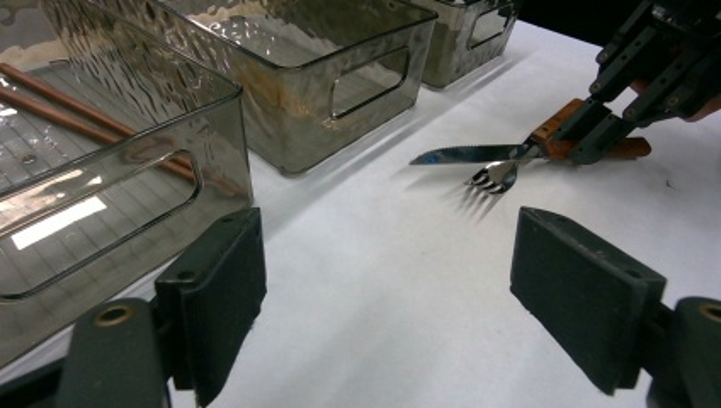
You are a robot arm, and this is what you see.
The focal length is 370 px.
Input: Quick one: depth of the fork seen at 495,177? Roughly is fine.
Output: Roughly 26 centimetres from the viewpoint.
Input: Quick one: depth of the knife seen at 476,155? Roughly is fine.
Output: Roughly 26 centimetres from the viewpoint.
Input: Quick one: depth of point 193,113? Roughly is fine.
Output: Roughly 16 centimetres from the viewpoint.
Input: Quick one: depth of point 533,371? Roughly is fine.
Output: Roughly 17 centimetres from the viewpoint.
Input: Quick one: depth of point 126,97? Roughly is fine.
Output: Roughly 28 centimetres from the viewpoint.
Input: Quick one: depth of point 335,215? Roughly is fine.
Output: Roughly 23 centimetres from the viewpoint.
